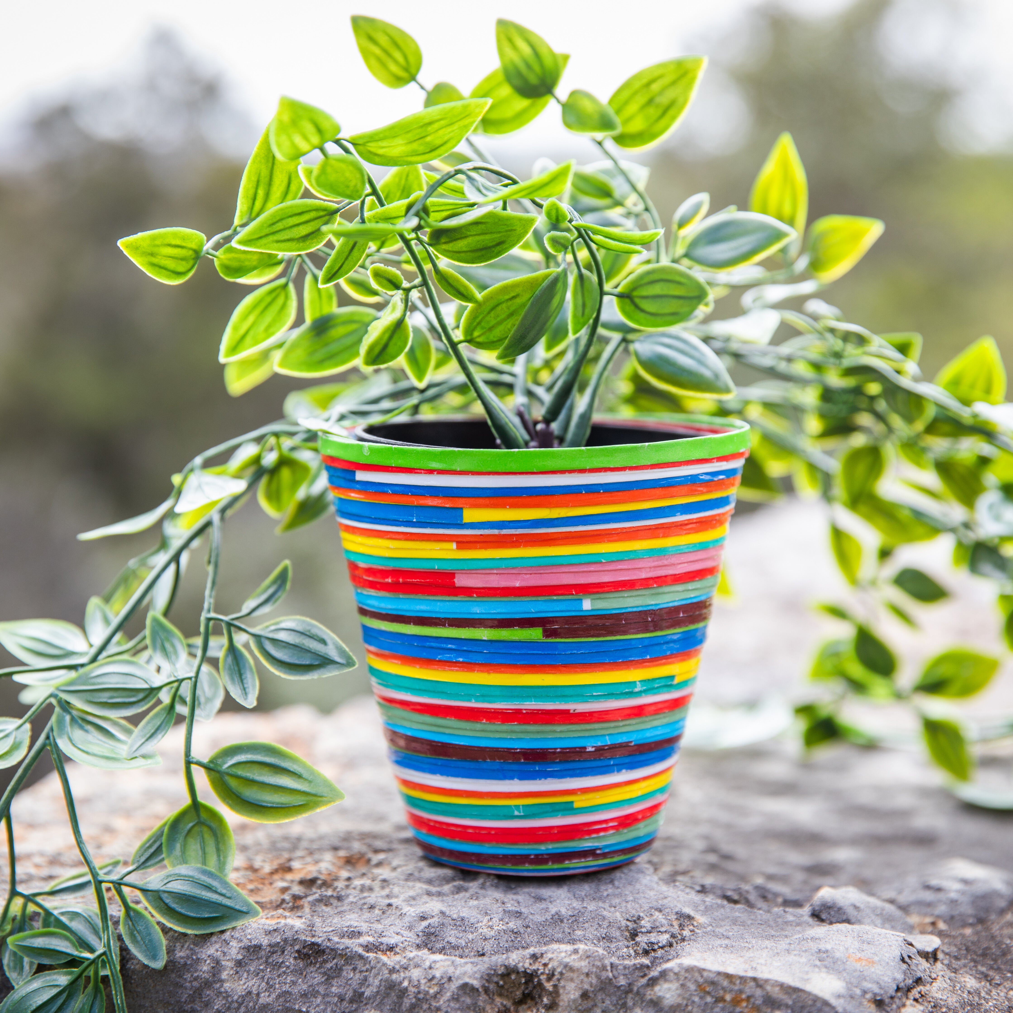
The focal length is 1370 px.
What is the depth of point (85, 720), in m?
0.407
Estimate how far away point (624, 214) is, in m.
0.482
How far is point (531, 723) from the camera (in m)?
0.428
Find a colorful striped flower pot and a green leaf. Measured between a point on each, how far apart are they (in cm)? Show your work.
Colorful striped flower pot: pixel (533, 627), depth ≈ 42.0 cm
Green leaf: pixel (421, 134), depth ≈ 37.1 cm
Difference across the image ≈ 14.1 cm
Depth difference = 42.0 - 37.1 = 4.9 cm
Distance = √(difference across the image² + depth difference²) = √(14.1² + 4.9²) = 14.9 cm
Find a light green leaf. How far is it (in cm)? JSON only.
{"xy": [269, 782], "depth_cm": 41.3}
